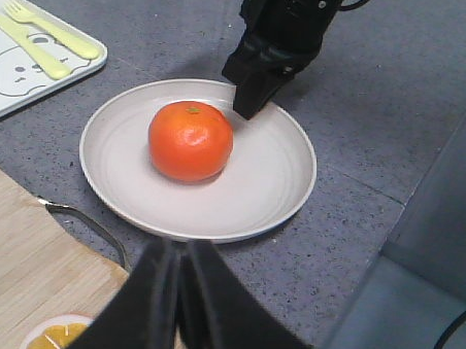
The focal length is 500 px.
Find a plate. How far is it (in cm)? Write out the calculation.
Position in the image: (265, 183)
Endpoints: (80, 154), (316, 166)
Size in the image = √((316 − 80)² + (166 − 154)²) = 236 px
Actual size ≈ 19.4 cm
Depth = focal length × actual size / size in the image = 500 × 19.4 / 236 = 41.1 cm
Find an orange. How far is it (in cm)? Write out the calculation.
Position in the image: (190, 133)
Endpoints: (148, 141), (232, 141)
Size in the image = 232 − 148 = 84 px
Actual size ≈ 7.0 cm
Depth = focal length × actual size / size in the image = 500 × 7.0 / 84 = 41.7 cm
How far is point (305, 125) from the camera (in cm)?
50.3
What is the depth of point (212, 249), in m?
0.12
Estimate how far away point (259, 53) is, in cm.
39.9
